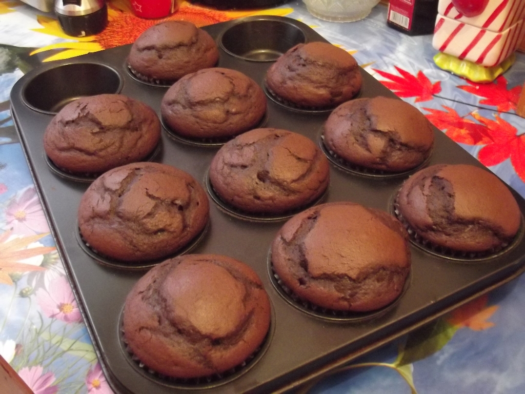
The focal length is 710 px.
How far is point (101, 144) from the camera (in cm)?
42.1
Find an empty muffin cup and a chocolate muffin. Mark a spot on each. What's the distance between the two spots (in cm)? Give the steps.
Empty muffin cup: at (67, 91), depth ≈ 51.0 cm
Chocolate muffin: at (197, 316), depth ≈ 33.3 cm
Gap across the image ≈ 17.2 cm
Depth gap = 51.0 - 33.3 = 17.7 cm
Distance = sqrt(gap across the image^2 + depth gap^2) = sqrt(17.2^2 + 17.7^2) = 24.7 cm
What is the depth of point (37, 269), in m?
0.400
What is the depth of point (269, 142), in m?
0.409
